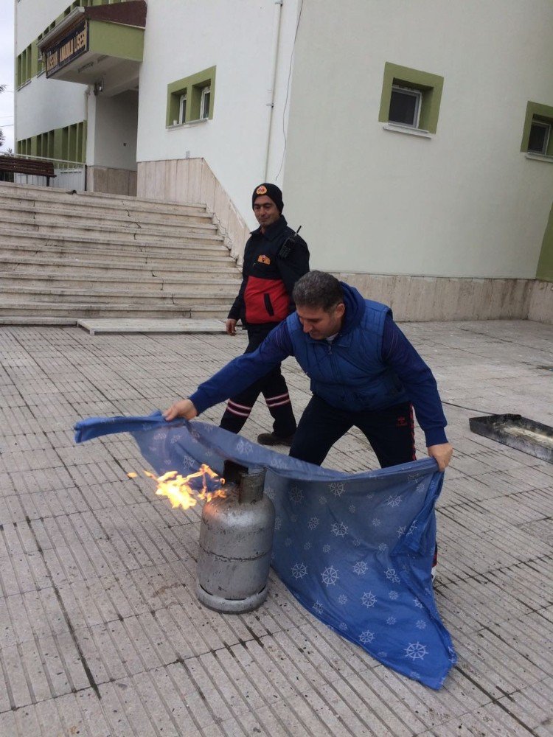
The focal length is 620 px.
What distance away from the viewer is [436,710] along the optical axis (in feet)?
8.19

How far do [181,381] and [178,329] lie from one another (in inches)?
108

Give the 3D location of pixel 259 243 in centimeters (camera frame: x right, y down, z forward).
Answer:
(-13, -96, 477)

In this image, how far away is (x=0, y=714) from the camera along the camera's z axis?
2260 millimetres

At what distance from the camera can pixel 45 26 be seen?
80.0ft

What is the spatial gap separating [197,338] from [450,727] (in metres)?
7.20

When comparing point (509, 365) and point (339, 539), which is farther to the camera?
point (509, 365)

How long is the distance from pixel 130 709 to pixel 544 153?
1478 cm

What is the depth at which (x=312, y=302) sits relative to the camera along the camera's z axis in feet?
8.74

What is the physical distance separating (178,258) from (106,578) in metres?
9.12

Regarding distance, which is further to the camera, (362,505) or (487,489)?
(487,489)

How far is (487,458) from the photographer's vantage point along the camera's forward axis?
5402 millimetres

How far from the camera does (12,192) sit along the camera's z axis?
37.6 ft

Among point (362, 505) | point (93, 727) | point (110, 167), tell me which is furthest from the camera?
point (110, 167)

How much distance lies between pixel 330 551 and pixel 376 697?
0.71 meters

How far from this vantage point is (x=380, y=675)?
8.77 feet

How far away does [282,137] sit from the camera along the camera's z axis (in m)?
10.6

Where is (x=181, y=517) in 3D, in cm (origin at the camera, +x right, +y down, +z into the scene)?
(-59, 92, 385)

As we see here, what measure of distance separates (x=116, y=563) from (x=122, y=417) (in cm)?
89

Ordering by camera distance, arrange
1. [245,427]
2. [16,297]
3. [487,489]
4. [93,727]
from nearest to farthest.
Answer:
[93,727], [487,489], [245,427], [16,297]

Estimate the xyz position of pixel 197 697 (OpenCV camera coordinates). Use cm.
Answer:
(-31, 129, 244)

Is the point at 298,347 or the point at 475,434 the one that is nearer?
the point at 298,347

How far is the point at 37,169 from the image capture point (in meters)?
18.0
